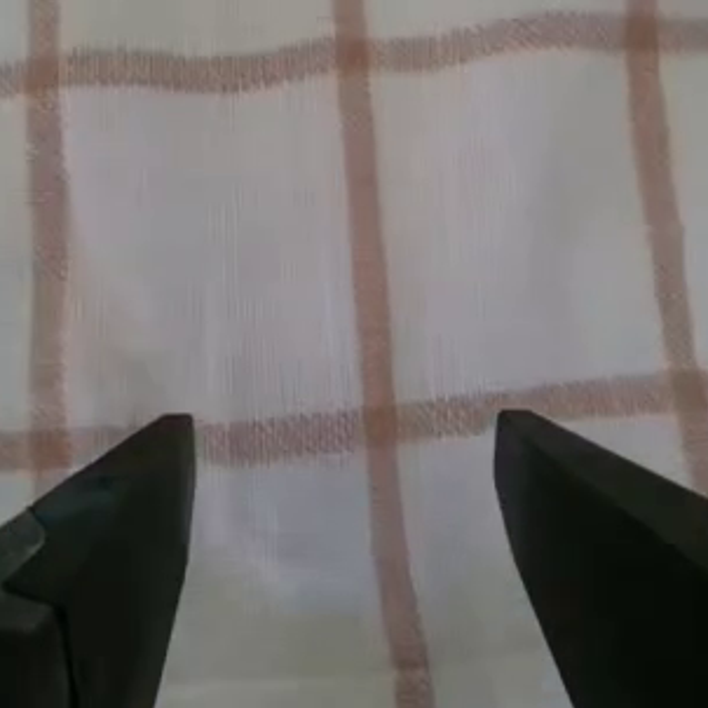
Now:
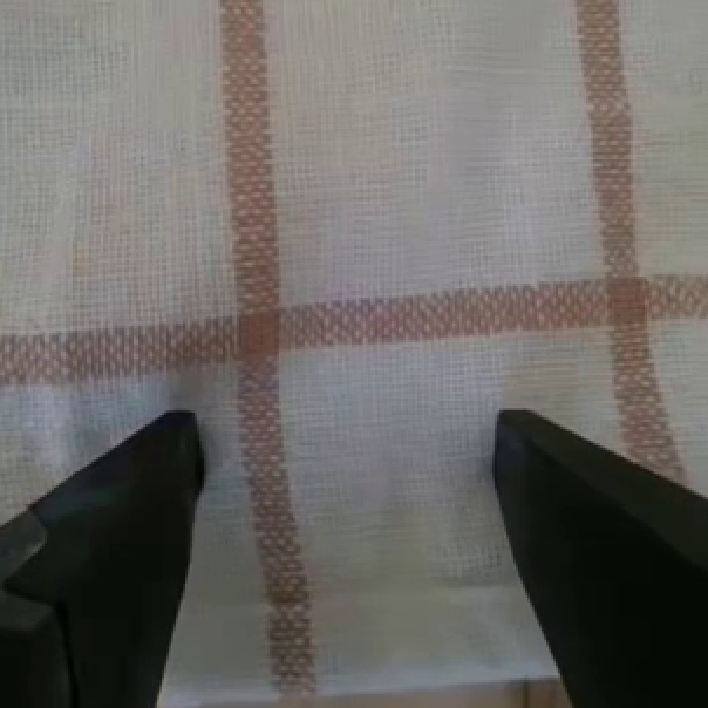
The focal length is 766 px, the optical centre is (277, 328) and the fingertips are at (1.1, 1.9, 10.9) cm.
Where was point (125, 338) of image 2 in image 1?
[274, 428]
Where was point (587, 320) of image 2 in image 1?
[656, 408]
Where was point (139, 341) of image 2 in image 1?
[285, 431]
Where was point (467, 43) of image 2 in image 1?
[544, 180]
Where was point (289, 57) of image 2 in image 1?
[398, 193]
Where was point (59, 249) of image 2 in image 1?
[213, 348]
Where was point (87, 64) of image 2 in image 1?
[236, 198]
